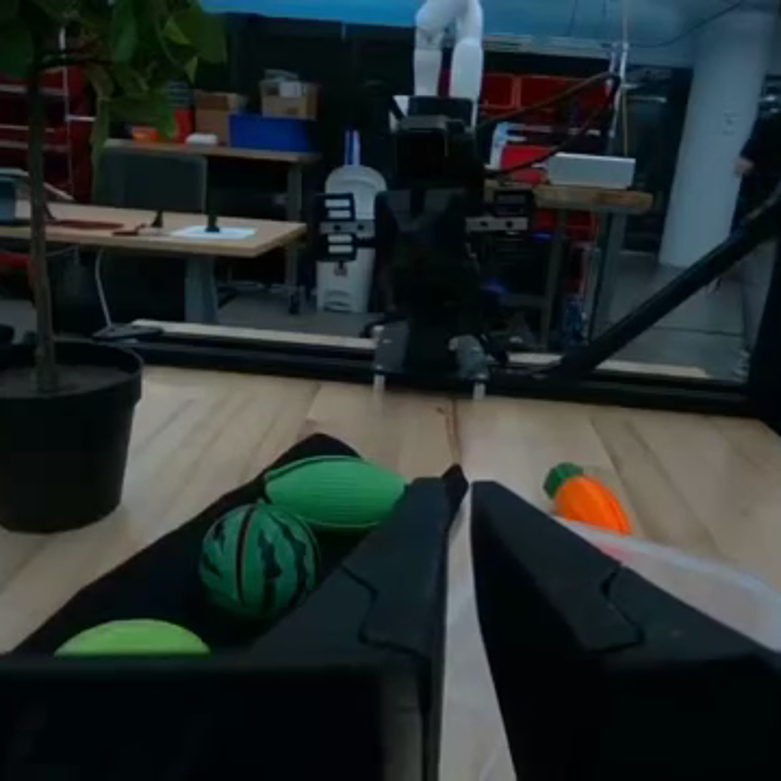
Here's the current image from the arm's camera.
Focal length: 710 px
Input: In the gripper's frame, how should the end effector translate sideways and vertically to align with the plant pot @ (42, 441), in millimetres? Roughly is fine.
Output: Left: 229 mm and down: 117 mm
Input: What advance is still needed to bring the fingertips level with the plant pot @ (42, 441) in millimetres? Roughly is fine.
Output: 296 mm
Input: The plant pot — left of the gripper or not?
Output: Yep
